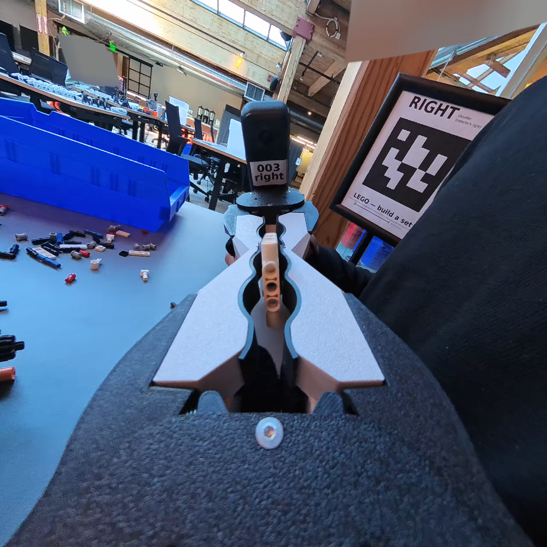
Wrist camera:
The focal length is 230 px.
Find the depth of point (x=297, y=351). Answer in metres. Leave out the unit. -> 0.072
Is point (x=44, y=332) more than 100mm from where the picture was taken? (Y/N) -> Y
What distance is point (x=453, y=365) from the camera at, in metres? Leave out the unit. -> 0.181
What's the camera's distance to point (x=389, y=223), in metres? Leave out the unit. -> 0.555
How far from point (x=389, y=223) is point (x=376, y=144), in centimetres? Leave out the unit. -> 18.6
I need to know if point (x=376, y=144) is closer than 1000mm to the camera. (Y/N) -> Y
